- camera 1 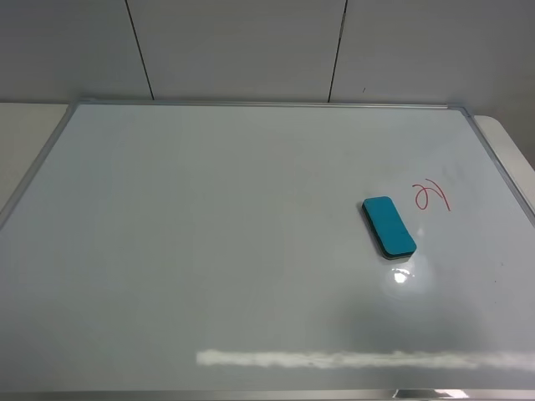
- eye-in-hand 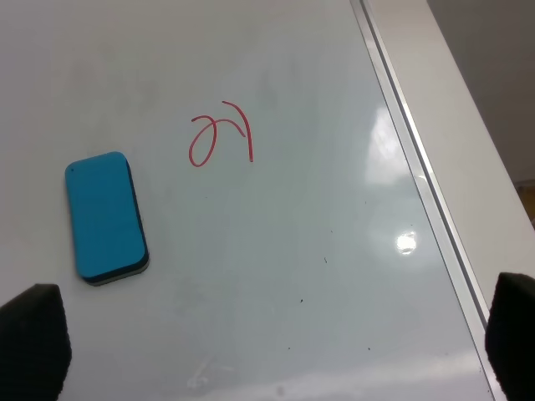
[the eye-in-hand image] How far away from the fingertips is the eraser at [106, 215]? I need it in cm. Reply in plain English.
Something like 30.8 cm.
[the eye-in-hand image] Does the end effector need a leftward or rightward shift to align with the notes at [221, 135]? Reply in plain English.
The notes at [221, 135]? left.
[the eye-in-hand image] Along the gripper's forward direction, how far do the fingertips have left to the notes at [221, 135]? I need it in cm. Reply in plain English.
The notes at [221, 135]: 34.8 cm.
